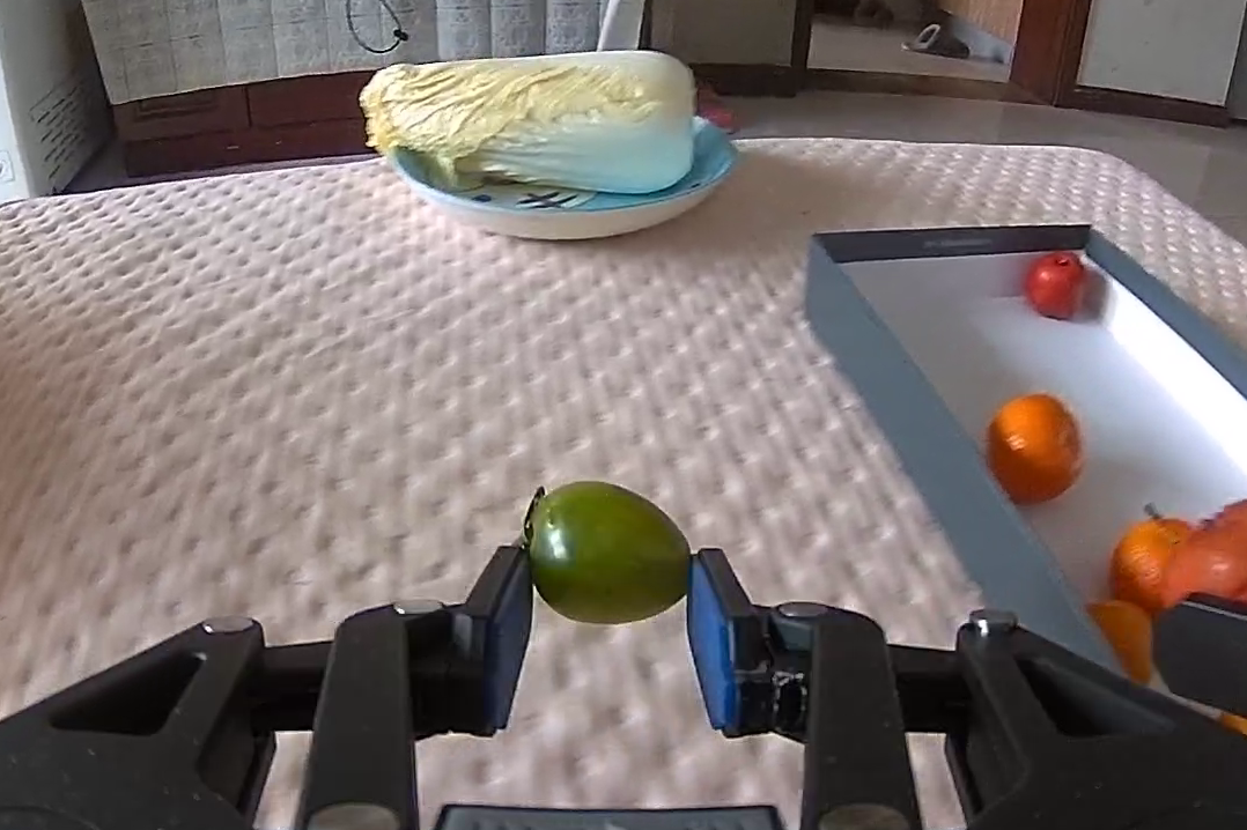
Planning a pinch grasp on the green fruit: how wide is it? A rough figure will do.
0.03m
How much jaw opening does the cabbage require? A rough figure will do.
0.07m
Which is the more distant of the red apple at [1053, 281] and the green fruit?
the red apple
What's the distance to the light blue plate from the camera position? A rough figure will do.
0.44m
